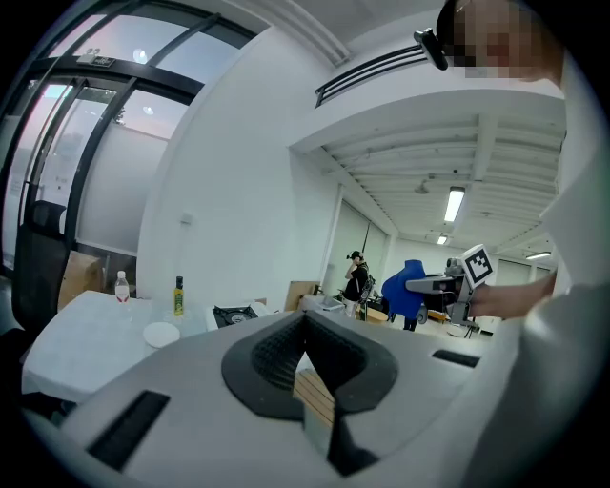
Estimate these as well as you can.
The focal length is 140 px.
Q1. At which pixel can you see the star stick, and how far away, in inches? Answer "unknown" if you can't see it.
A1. unknown

